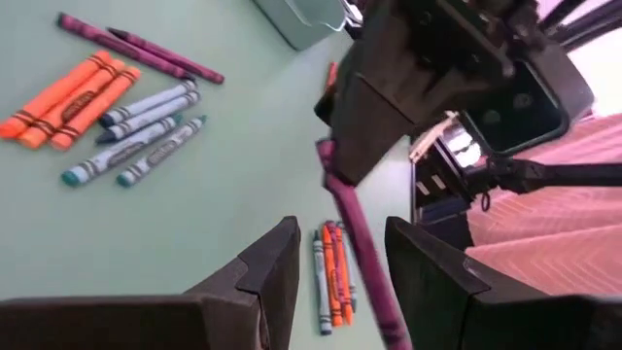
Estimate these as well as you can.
In a y-up frame laid over the photo, is the y component of the offset vector from the orange crayon at x=72, y=130 toward the purple crayon at x=70, y=23 positive or negative?
Answer: positive
Once the picture is rotated 180 degrees, which would have the larger top-origin y pixel value, the purple crayon at x=70, y=23 or the orange crayon at x=72, y=130?
Answer: the purple crayon
